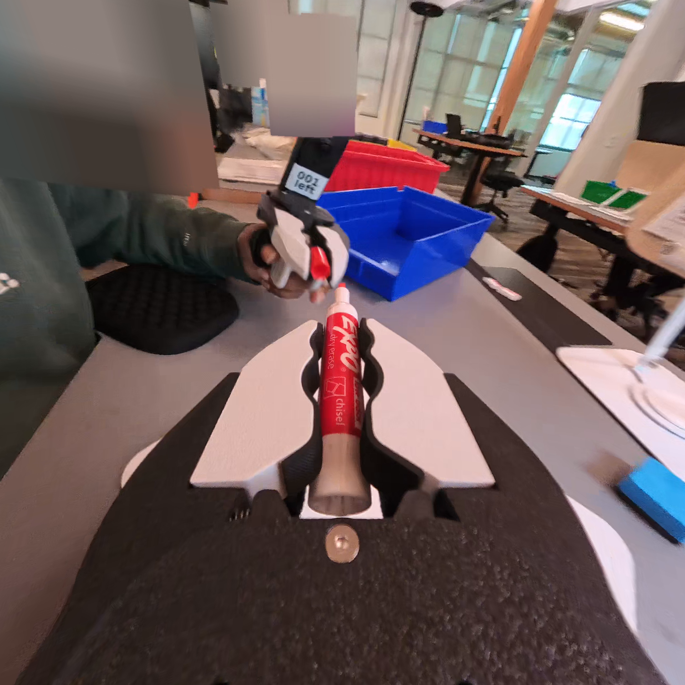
* **the blue eraser near (656, 496) camera depth (cm):** 23.2
* **the uncapped marker near (340, 385) depth (from camera) (cm):** 10.3
* **direct distance the blue eraser near (656, 496)–the uncapped marker near (340, 385) (cm):** 30.6
* **dist pixel (678, 66) to pixel (590, 532) (cm):** 600.4
* **pixel (613, 234) depth estimate (cm):** 154.6
* **pixel (683, 499) z distance from camera (cm):** 23.5
